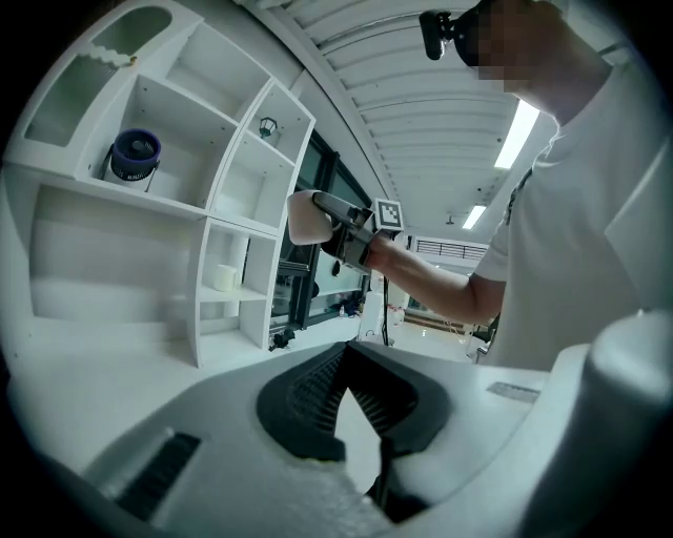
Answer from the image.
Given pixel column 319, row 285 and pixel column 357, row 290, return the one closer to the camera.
pixel column 319, row 285

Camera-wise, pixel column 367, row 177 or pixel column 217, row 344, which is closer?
pixel column 217, row 344

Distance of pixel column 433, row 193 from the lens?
about 266 cm

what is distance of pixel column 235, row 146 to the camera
about 39 cm

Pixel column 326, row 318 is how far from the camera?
about 222 cm

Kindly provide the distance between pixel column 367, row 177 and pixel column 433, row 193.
about 142 cm

